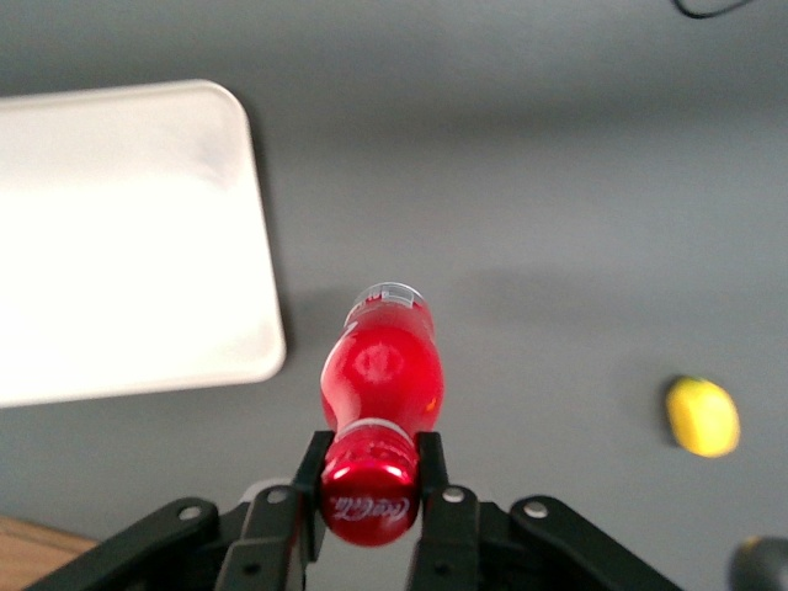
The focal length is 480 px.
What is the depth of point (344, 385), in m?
0.173
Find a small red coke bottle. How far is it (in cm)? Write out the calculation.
Position in the image: (382, 381)
Edge pixels: (325, 414), (437, 414)
Apparent span = 437 - 325 = 112 px
Real span: about 4.2 cm
Depth = focal length * real span / apparent span = 480 * 4.2 / 112 = 18.0 cm
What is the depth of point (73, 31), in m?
0.382
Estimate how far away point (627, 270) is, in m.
0.445
